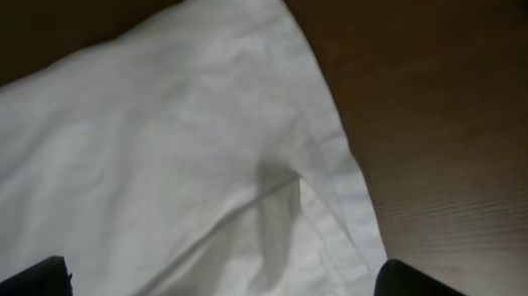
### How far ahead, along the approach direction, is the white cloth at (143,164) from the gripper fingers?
14.1 centimeters

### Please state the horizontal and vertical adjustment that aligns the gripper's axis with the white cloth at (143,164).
Left 5.8 centimeters, then down 3.4 centimeters

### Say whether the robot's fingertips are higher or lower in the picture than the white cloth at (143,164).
Lower

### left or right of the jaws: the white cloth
Left

